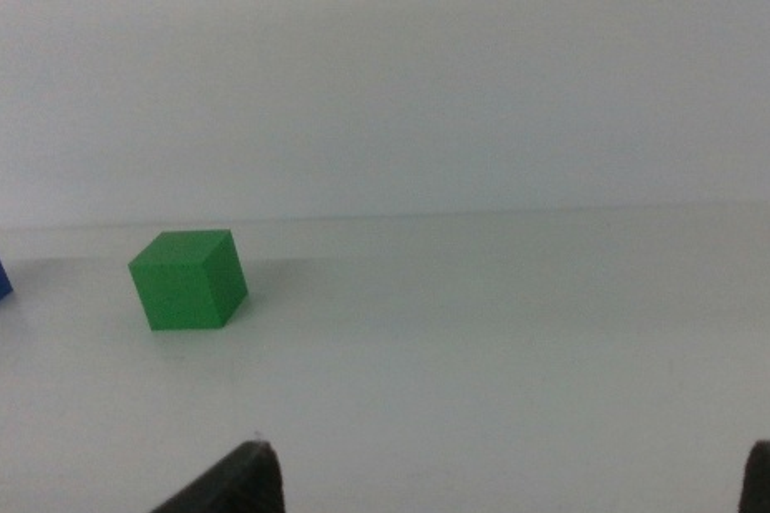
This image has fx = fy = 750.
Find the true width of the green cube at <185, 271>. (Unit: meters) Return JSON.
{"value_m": 0.072}
